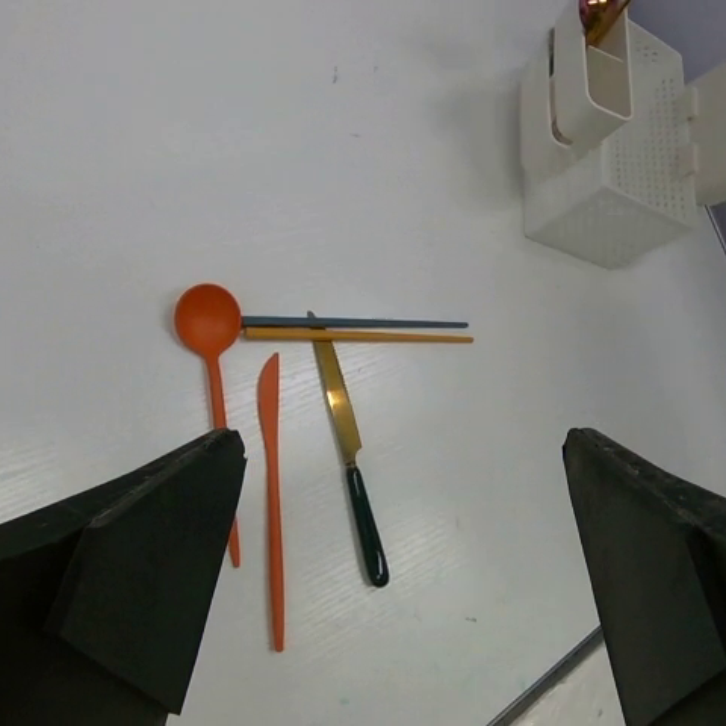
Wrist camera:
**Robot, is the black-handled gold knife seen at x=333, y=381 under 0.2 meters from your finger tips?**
no

